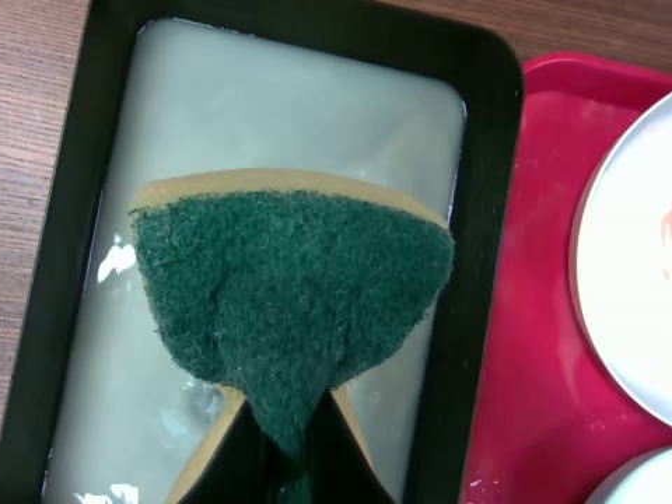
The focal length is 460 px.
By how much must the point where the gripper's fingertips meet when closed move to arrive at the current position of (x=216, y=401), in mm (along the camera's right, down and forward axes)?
(-48, 39, 122)

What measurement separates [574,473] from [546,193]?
0.149 m

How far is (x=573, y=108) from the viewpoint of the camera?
255mm

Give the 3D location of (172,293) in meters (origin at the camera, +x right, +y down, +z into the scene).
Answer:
(-0.027, 0.007, 0.072)

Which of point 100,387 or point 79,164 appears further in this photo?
point 100,387

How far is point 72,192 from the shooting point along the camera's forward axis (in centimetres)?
18.3

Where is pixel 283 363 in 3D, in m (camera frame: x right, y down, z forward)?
(-0.009, 0.019, 0.077)

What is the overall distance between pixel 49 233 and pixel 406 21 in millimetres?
177

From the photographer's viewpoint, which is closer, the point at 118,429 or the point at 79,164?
the point at 79,164

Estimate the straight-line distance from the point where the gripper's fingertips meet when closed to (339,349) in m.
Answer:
0.024

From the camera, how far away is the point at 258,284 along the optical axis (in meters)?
0.073

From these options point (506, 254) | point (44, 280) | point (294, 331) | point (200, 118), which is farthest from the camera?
point (506, 254)

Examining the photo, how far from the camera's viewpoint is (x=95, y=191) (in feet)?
0.663

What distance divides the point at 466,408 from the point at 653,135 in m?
0.175

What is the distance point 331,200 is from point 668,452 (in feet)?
0.905

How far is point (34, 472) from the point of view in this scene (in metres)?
0.188

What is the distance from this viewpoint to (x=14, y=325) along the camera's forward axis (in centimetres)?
20.2

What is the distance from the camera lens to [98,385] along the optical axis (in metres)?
0.206

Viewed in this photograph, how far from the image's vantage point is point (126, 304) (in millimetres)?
210

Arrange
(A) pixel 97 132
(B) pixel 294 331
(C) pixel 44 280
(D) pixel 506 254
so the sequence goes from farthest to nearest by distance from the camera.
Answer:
1. (D) pixel 506 254
2. (A) pixel 97 132
3. (C) pixel 44 280
4. (B) pixel 294 331

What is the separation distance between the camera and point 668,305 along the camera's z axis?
26.1cm

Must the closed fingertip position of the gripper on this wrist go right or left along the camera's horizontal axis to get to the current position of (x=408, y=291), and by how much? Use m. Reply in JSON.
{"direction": "right", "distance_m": 0.023}

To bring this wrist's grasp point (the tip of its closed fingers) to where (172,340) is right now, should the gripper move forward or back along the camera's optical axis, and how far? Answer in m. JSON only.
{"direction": "back", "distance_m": 0.017}

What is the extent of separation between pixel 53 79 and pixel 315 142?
13.4 cm

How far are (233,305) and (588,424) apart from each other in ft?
0.814

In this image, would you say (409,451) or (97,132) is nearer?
(97,132)

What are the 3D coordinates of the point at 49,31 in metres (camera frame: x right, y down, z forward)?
(-0.142, -0.110, 0.212)
